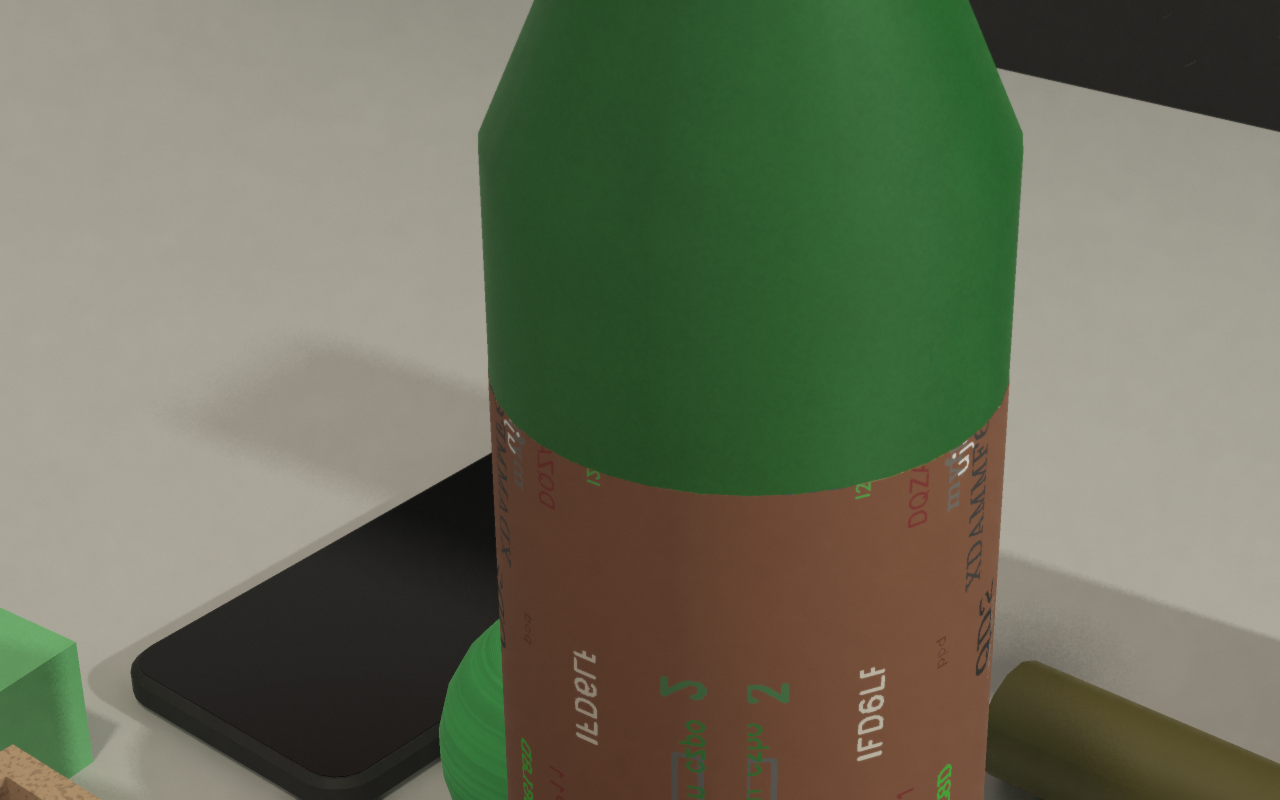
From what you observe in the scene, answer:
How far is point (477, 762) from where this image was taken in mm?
493

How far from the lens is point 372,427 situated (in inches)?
26.52

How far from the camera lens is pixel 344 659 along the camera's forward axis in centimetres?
57.2

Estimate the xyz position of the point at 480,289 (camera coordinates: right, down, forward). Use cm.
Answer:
(-4.4, -3.1, 73.9)

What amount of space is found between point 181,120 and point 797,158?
1.747ft

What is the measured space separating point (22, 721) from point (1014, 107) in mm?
422

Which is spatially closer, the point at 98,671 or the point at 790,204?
the point at 790,204

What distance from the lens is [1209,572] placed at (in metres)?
0.611

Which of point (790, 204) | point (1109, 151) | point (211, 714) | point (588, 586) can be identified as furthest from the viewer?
point (1109, 151)

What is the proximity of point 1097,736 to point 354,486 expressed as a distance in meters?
0.209

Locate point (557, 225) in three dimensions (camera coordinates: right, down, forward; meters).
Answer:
(-0.011, -0.023, 0.350)

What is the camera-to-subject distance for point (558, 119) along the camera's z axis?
0.350 meters

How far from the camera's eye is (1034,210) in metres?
0.778

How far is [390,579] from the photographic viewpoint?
0.598 m

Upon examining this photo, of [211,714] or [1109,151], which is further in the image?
[1109,151]

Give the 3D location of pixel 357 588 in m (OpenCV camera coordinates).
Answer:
(-0.063, 0.042, 0.595)

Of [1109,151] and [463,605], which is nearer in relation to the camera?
[463,605]

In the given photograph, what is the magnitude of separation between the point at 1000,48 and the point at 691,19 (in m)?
0.544

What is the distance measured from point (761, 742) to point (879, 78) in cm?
9.8

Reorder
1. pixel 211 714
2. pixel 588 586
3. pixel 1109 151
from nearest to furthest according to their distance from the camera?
pixel 588 586
pixel 211 714
pixel 1109 151

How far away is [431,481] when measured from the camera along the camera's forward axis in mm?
651

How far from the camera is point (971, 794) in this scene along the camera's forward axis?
1.344 feet
